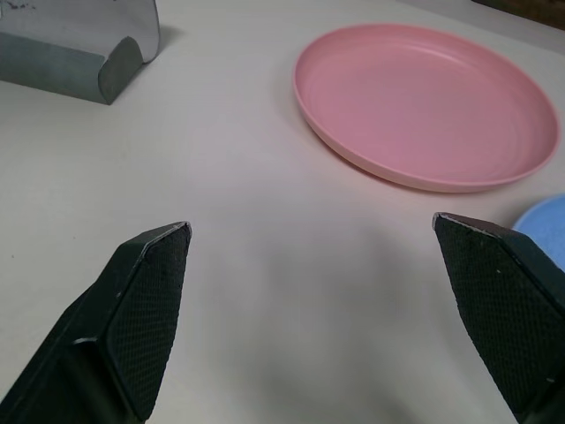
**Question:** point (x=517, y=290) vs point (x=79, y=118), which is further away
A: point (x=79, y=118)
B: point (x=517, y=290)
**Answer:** A

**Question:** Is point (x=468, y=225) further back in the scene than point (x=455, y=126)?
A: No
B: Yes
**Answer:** A

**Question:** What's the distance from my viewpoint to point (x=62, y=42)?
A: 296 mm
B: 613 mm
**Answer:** A

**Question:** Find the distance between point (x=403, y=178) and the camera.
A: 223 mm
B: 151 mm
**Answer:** A

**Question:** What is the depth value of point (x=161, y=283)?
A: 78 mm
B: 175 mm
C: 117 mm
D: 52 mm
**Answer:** A

